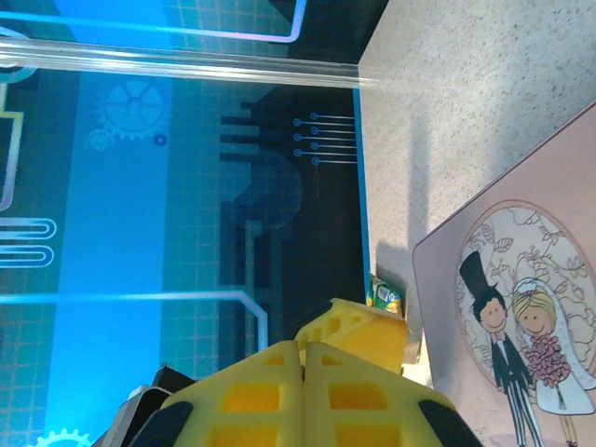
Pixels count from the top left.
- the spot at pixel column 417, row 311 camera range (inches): 20.4
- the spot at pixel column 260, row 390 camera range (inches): 2.8
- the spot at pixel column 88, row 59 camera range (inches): 30.3
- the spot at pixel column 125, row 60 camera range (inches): 30.8
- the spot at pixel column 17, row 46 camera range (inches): 29.5
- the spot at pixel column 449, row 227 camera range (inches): 11.2
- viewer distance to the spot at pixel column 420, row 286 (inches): 13.0
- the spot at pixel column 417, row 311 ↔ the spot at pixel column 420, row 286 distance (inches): 8.2
